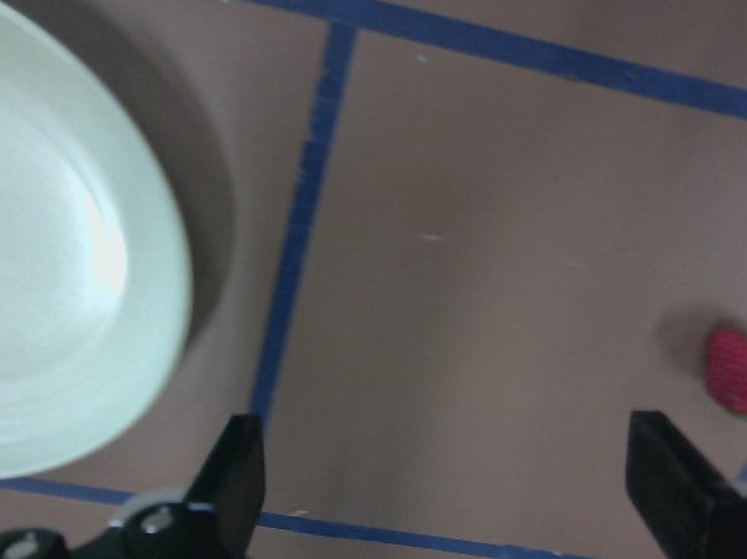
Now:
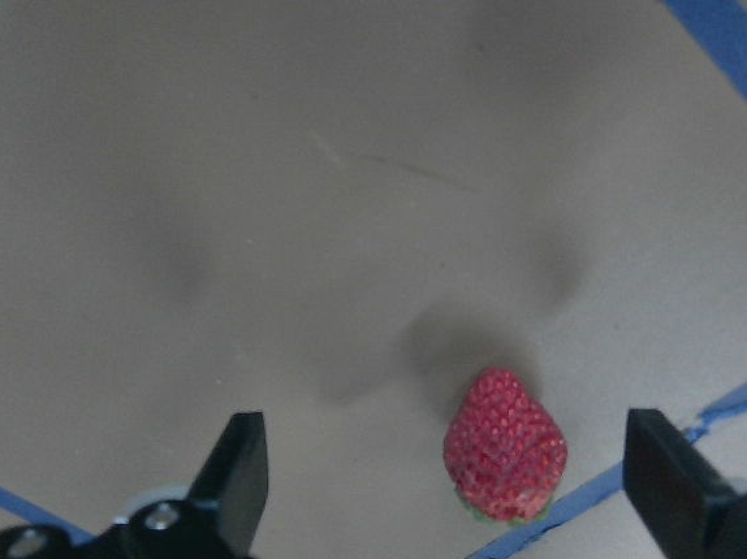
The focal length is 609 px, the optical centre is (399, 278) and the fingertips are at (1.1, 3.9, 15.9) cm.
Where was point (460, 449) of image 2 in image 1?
[719, 385]
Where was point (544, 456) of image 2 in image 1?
out of view
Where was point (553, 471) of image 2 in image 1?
out of view
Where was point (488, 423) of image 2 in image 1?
[730, 363]
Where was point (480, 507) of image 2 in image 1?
out of view
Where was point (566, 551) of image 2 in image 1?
out of view
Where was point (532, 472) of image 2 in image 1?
out of view
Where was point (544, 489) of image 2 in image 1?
out of view
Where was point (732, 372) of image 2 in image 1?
out of view
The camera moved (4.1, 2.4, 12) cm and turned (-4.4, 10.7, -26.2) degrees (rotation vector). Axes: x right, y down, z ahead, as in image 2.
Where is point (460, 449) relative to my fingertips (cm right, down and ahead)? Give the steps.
Match in image 1: (719, 385)
Lens distortion: small
With the camera's turn undone = (719, 385) rotated by (4.4, -10.7, 26.2) degrees = (523, 428)
Shift in x = 523 − 460 = 63 px
Pixels from centre = 523 − 399 = 124 px
Depth = (focal length × move right − pixels from centre × move ahead) / shift = (609 × 4.1 − 124 × 12) / 63 = (2496.9 − 1488) / 63 = 1008.9 / 63 = 16.0 cm
Right of the camera = (x − centre x) × depth / focal length = (460 − 399) × 16.0 / 609 = 1.6 cm
Down from the camera = (y − centre y) × depth / focal length = (449 − 278) × 16.0 / 609 = 4.5 cm
From the fingertips = (right, down, depth) − fingertips = (1.6, 4.5, 16.0) − (1.1, 3.9, 15.9) = (0.5, 0.6, 0.1) cm
Would the fingertips close on that exact spot? yes
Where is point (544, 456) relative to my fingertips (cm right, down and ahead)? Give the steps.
Match in image 1: out of view, so can't triangulate
Depth ≈ 15.1 cm
Right of the camera = (x − centre x) × depth / focal length = (544 − 399) × 15.1 / 609 = 3.6 cm
Down from the camera = (y − centre y) × depth / focal length = (456 − 278) × 15.1 / 609 = 4.4 cm
From the fingertips = (right, down, depth) − fingertips = (3.6, 4.4, 15.1) − (1.1, 3.9, 15.9) = (2.5, 0.5, -0.8) cm
Would the fingertips close on that exact spot? maybe
